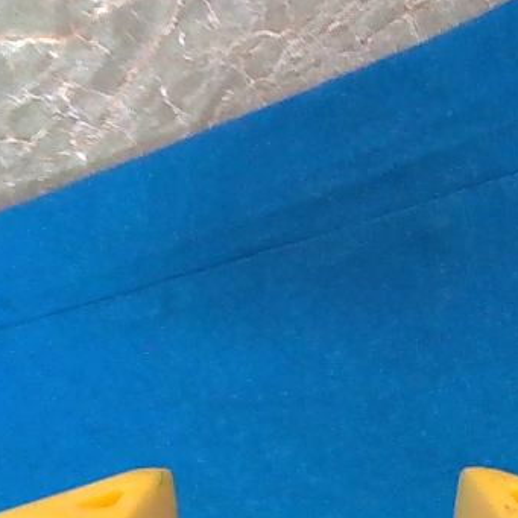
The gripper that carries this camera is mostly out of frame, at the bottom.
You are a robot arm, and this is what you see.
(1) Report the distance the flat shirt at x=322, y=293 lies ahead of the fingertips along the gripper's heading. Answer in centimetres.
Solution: approx. 5.7 centimetres
